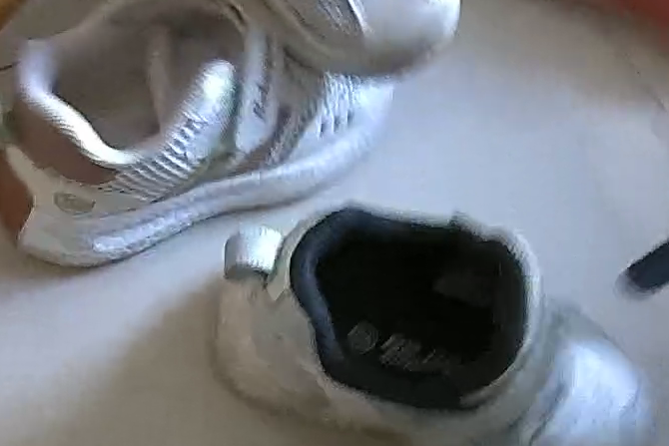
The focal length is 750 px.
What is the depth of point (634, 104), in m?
0.34
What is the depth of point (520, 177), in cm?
31.1
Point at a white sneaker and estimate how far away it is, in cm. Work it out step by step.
Pixel: (425, 332)
Opposite edges: (402, 437), (484, 230)
Size in the image = sqrt((484 - 402)**2 + (437 - 230)**2) = 223 px
True size ~ 6.6 cm
Distance from the camera = focal length * true size / size in the image = 750 * 6.6 / 223 = 22.2 cm
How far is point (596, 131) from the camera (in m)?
0.33
